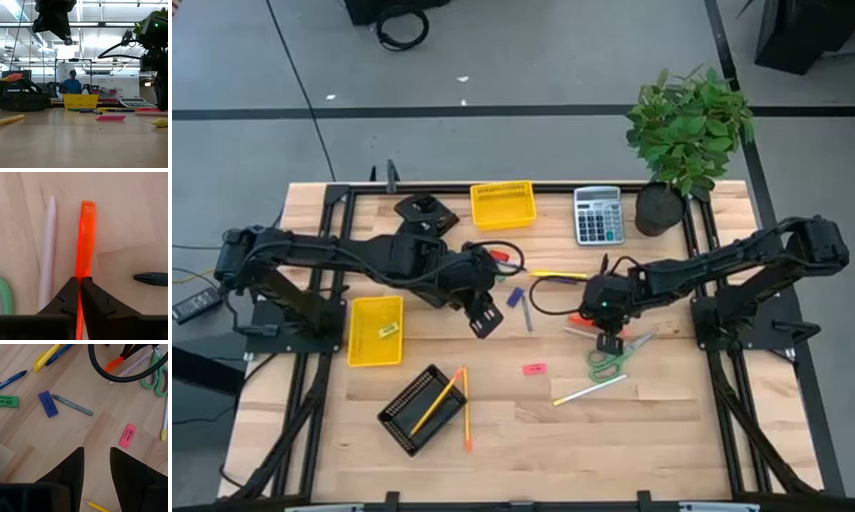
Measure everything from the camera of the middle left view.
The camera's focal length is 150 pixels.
> how much do we translate the arm in the plane perpendicular to the gripper's axis to target the pale pink stick @ <47, 252>
Report lengths in inches.
1.0 inches left, then 0.6 inches up.
> how far is the orange pen @ <84, 237> away from the gripper tips
Report lengths in inches.
1.3 inches.
> how far till the fingertips are even with the pale pink stick @ <47, 252>
Report lengths in inches.
0.9 inches.
